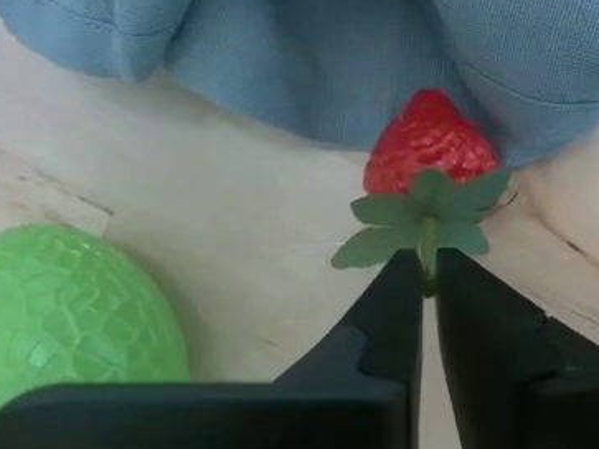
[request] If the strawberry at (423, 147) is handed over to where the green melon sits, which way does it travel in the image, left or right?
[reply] Left
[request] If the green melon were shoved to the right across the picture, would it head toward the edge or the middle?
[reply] The middle
